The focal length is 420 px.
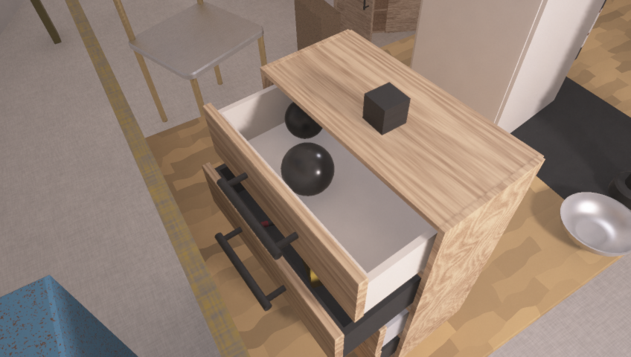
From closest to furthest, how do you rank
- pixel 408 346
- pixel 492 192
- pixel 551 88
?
pixel 492 192 → pixel 408 346 → pixel 551 88

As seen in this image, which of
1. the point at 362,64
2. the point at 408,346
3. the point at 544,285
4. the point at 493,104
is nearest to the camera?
the point at 362,64

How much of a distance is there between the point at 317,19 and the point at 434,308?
1797 millimetres

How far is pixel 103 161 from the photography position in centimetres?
197.3

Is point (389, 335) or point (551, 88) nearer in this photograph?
point (389, 335)

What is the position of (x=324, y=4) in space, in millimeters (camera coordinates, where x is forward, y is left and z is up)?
(2149, -47, 888)

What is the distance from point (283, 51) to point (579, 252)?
2045 mm

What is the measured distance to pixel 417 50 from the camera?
0.996 meters

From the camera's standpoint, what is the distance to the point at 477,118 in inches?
19.25

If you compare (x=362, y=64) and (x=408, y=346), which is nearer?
(x=362, y=64)

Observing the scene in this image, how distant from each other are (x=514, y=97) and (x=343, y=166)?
51.9 centimetres

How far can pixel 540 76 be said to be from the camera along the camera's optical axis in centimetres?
91.7

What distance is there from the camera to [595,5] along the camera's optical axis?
2.858 ft

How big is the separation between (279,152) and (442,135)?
0.741 ft

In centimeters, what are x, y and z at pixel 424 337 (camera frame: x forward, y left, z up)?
(69.6, -18.0, -26.2)

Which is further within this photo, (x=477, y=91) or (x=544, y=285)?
(x=477, y=91)

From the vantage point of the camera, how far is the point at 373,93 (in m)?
0.467

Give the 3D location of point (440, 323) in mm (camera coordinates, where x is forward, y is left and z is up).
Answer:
(704, -208, -241)

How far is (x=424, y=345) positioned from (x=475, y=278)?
0.154m

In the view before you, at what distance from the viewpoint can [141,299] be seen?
152.2 centimetres

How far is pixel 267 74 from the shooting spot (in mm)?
557

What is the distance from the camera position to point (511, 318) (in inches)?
28.68

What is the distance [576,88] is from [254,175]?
1023 millimetres
